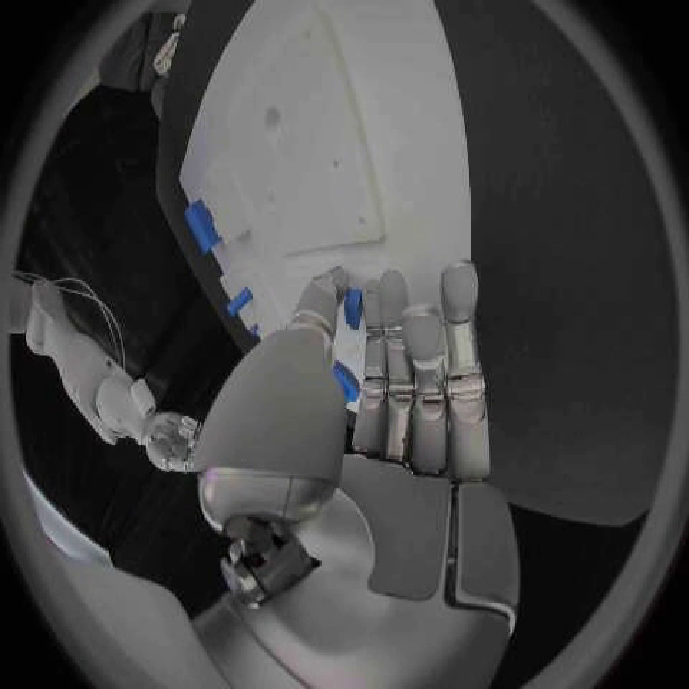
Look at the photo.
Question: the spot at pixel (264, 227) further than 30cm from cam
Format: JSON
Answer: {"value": false}

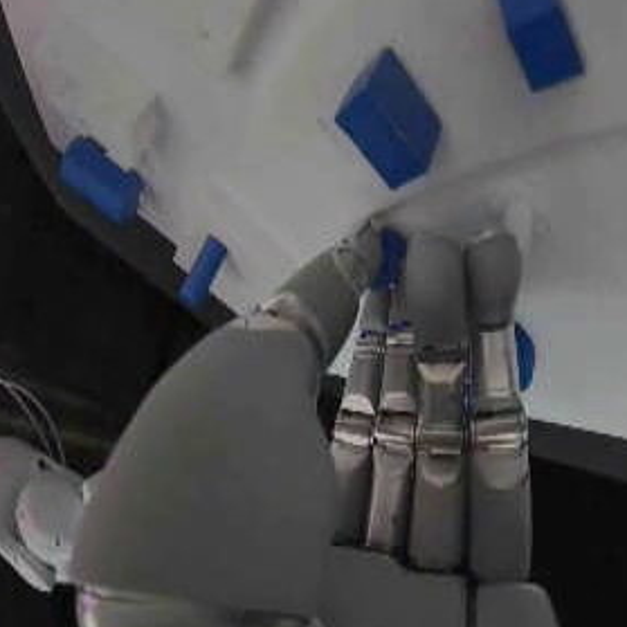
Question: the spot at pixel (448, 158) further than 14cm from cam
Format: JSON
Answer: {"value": false}

